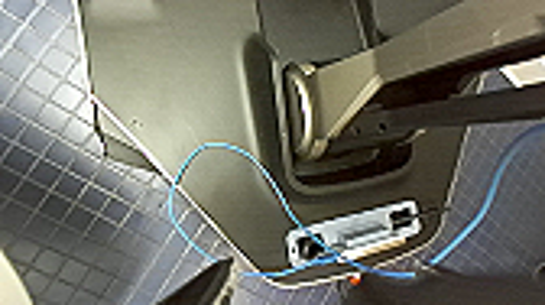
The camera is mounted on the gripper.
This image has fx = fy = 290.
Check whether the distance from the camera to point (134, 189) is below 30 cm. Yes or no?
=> no
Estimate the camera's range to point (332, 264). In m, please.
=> 0.41 m
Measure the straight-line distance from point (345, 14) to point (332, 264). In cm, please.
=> 39 cm
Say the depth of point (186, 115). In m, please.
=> 0.37 m
